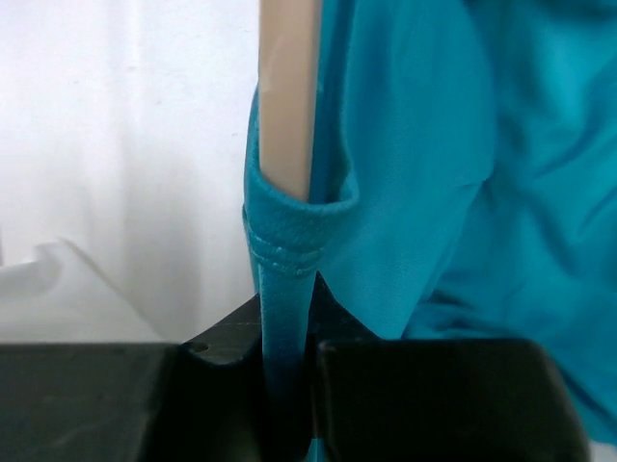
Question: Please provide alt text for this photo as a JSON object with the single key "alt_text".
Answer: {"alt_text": "Dark gripper jaws holding a piece of teal cloth above a white surface"}

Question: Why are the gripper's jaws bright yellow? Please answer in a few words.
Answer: They are black, not yellow.

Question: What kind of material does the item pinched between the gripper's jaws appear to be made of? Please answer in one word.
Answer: Fabric

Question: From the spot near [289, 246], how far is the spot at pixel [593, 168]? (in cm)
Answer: ~19.2 cm

